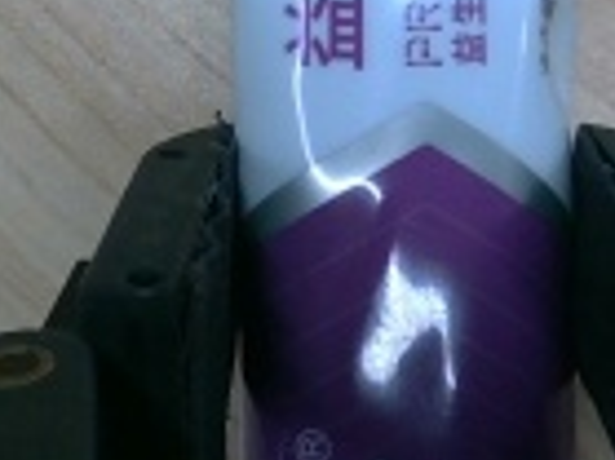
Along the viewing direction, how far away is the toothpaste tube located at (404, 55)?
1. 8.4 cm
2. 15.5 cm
1
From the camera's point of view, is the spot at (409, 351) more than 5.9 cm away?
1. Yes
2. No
1
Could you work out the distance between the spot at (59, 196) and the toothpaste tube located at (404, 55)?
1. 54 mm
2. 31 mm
1
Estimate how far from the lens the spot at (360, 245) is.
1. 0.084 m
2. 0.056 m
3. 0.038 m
1
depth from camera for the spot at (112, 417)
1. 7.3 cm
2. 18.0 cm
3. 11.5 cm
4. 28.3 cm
1
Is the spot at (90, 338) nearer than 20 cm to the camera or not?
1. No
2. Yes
2
